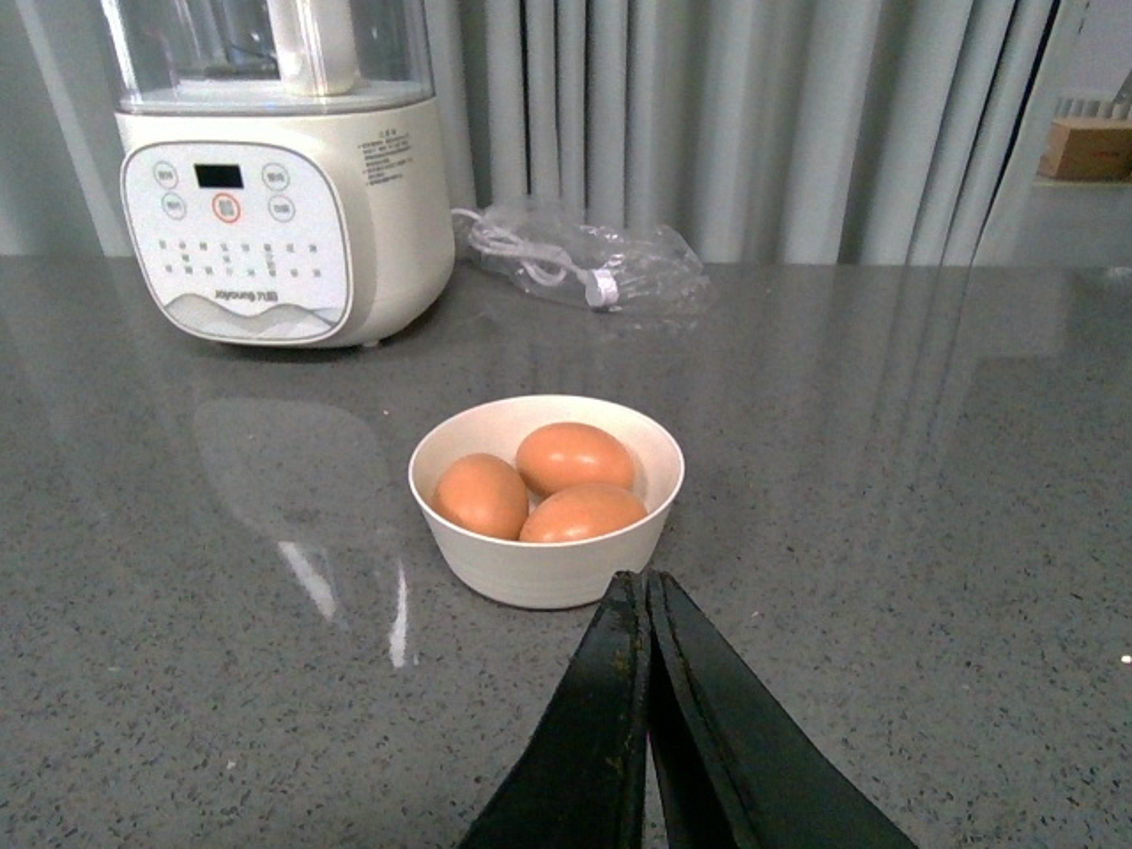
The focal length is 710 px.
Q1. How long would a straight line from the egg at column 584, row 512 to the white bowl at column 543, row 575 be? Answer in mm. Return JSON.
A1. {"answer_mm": 30}

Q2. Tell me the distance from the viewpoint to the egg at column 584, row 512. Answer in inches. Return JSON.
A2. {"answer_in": 11.1}

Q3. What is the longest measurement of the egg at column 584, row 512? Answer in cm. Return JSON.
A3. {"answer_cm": 4.9}

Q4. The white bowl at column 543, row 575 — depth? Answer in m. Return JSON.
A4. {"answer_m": 0.272}

